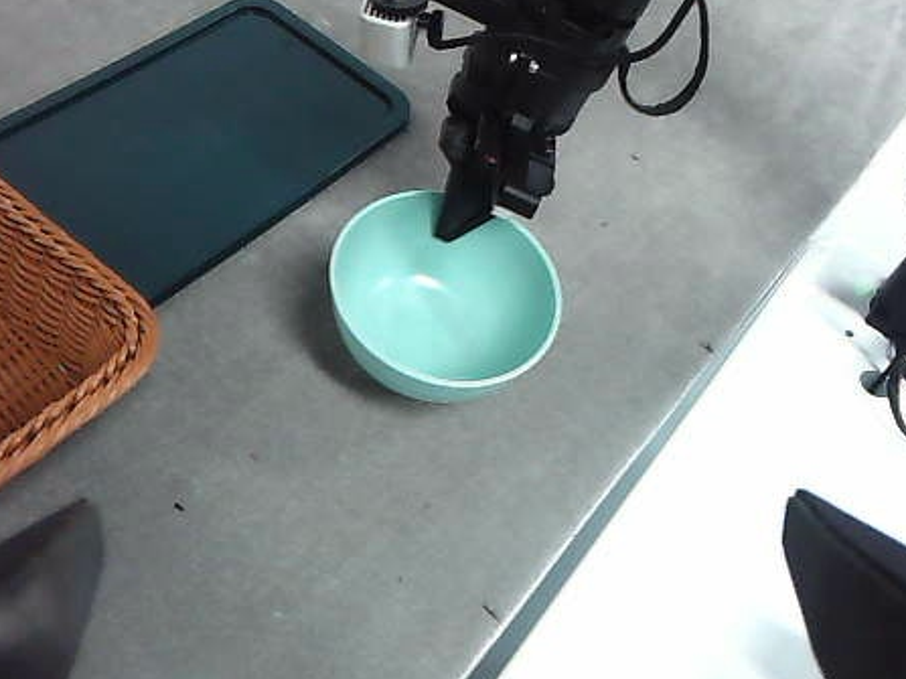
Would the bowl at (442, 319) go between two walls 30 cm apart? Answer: Yes
